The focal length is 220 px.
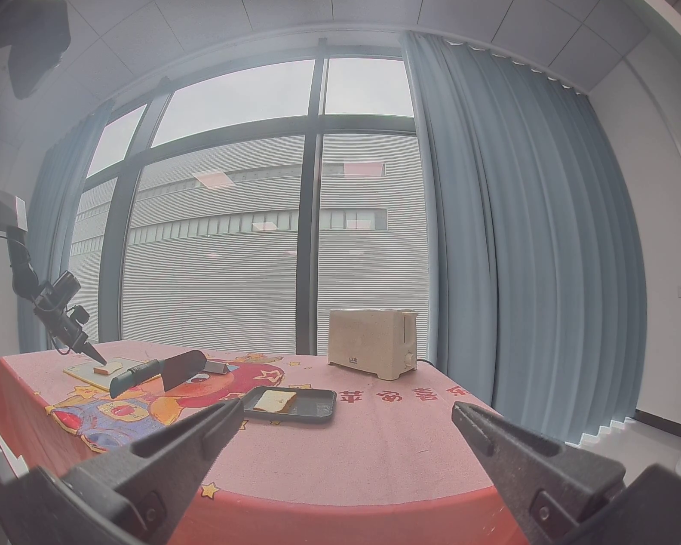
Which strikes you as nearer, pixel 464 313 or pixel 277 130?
pixel 464 313

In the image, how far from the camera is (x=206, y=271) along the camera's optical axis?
1.16 metres

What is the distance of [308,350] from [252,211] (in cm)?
79.4

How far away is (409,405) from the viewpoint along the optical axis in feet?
1.11

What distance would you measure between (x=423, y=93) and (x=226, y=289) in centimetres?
153.5

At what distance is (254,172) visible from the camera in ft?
4.00

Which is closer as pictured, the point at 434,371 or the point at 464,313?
the point at 434,371

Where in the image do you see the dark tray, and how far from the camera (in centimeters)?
[315,405], 34.0 centimeters

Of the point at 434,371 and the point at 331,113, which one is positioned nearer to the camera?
the point at 434,371

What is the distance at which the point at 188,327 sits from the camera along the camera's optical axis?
3.688 feet

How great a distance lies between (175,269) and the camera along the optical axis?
1.18m

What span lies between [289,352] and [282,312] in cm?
20.2

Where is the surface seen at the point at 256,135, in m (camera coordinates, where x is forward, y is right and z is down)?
(1.245, -0.516, -0.851)

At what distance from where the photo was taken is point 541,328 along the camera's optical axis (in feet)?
2.77

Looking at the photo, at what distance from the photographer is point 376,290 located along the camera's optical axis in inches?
42.34

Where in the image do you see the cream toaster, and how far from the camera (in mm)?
(371, 343), 518 mm

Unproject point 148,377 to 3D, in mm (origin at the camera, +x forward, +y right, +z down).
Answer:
(285, -328, 168)

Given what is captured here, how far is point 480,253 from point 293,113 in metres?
1.34

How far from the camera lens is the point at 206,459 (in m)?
0.06
